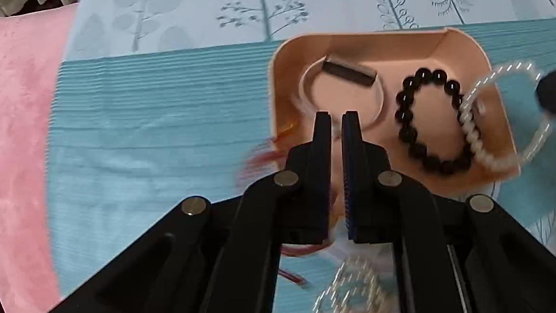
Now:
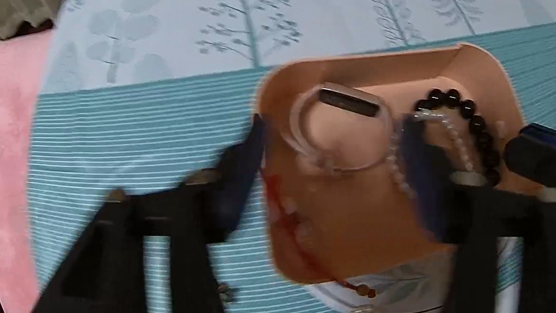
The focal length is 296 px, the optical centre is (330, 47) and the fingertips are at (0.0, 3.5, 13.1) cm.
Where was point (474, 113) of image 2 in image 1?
[457, 92]
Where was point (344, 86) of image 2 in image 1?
[345, 60]
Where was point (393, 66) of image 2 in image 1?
[388, 45]
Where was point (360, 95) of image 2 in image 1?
[358, 68]
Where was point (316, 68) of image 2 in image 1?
[321, 43]
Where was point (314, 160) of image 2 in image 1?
[317, 121]
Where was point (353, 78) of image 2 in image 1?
[353, 53]
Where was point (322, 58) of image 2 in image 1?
[328, 34]
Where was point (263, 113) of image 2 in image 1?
[275, 80]
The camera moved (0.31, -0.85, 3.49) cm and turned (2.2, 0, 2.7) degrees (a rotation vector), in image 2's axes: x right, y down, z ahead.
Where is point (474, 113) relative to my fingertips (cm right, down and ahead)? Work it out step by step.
Same point in image 1: (457, 92)
Lens distortion: too large to triangulate
Depth by eye ≈ 20.9 cm
Right of the camera ≈ 11.4 cm
Down from the camera ≈ 5.3 cm
Offset = (right, down, depth) − fingertips = (11.4, 5.3, 20.9) − (0.0, 3.5, 13.1) = (11.4, 1.8, 7.8) cm
Would closing now pinch that exact spot? no
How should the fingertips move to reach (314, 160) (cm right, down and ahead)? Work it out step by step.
Same point in image 1: (317, 121)
Lens distortion: too large to triangulate
Depth by eye ≈ 17.1 cm
Right of the camera ≈ -0.9 cm
Down from the camera ≈ 6.9 cm
Offset = (right, down, depth) − fingertips = (-0.9, 6.9, 17.1) − (0.0, 3.5, 13.1) = (-0.9, 3.4, 4.0) cm
Would closing now pinch that exact spot? no
